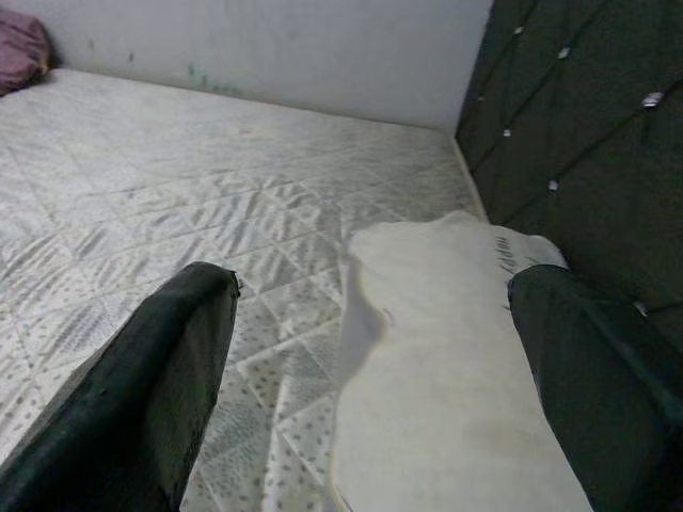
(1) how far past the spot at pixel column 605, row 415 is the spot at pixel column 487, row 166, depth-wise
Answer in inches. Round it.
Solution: 36 inches
